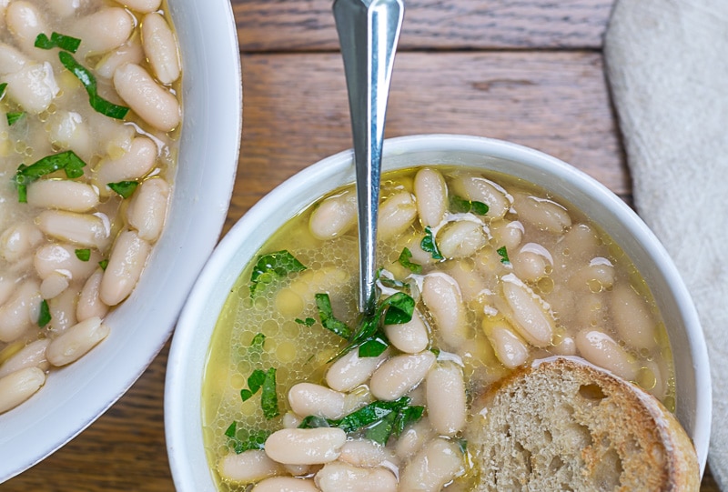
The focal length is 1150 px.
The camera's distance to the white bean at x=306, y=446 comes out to 0.258m.
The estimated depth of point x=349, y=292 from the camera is 0.273m.
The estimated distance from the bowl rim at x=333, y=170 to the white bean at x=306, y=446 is 0.062m.
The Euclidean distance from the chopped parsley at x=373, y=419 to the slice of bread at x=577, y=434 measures 0.047m.
